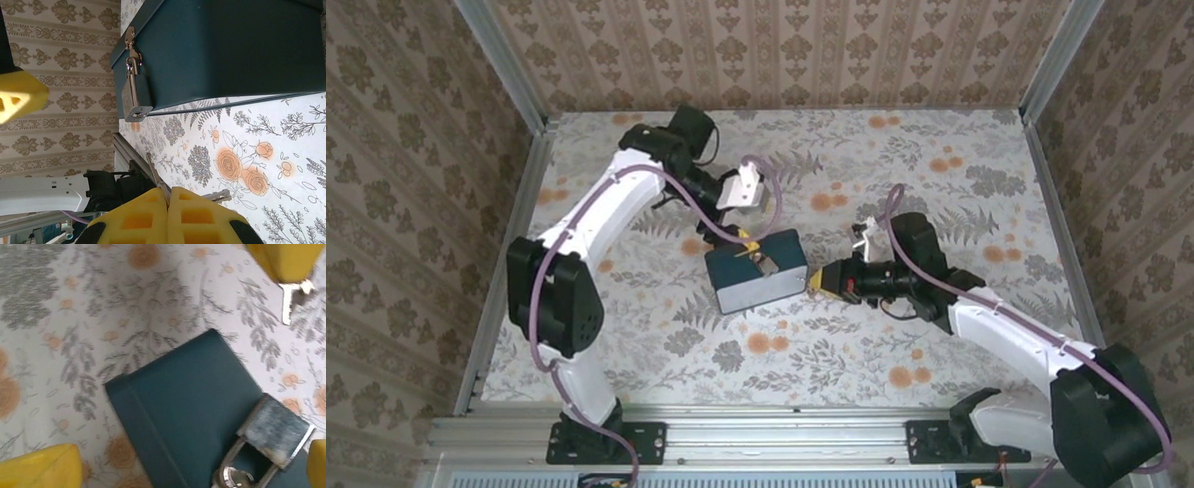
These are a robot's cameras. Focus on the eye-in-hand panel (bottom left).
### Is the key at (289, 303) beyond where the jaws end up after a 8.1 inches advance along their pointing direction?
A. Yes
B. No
B

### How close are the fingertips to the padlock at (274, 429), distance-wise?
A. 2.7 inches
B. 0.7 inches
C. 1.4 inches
A

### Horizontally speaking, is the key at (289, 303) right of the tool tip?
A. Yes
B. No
A

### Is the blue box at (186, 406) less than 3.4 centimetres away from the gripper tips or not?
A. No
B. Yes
A

